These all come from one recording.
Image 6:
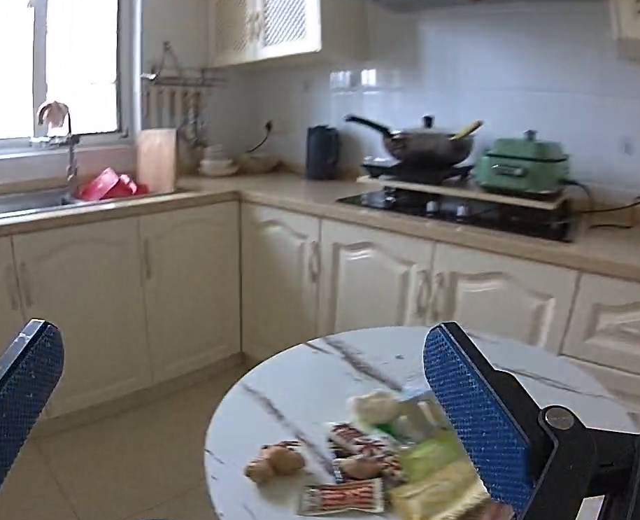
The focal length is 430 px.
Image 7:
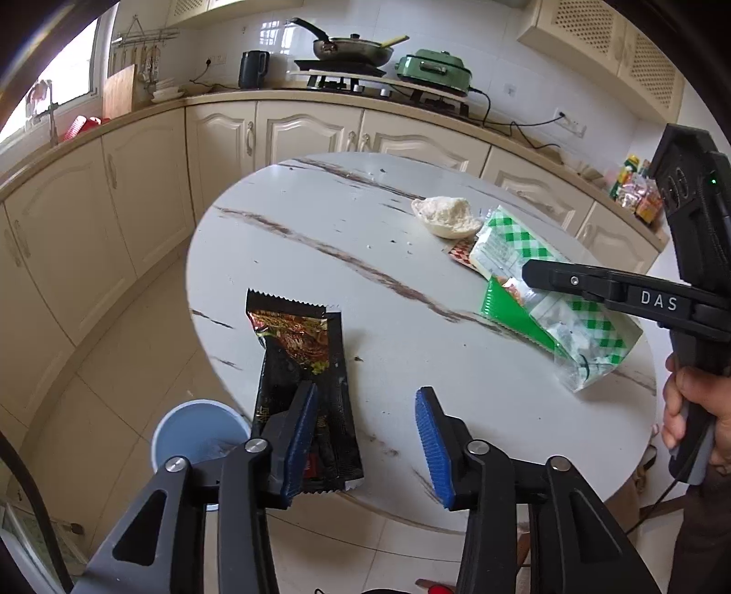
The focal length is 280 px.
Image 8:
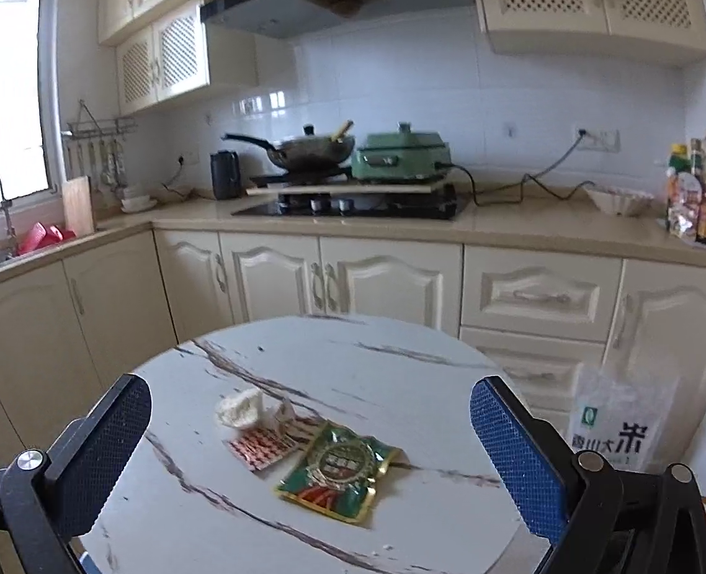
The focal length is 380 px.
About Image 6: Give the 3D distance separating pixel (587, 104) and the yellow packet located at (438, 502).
1.40 m.
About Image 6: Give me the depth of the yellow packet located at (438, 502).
0.37 m.
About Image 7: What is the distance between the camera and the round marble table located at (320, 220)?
0.28 m.
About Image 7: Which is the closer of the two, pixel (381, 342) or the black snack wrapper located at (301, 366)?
The black snack wrapper located at (301, 366).
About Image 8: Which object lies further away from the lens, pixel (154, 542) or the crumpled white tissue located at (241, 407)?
The crumpled white tissue located at (241, 407).
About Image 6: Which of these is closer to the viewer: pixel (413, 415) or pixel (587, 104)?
Pixel (413, 415).
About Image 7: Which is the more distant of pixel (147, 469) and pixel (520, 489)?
Pixel (147, 469).
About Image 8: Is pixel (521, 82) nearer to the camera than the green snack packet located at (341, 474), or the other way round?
The green snack packet located at (341, 474).
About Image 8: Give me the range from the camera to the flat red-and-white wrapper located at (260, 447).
0.39 m.
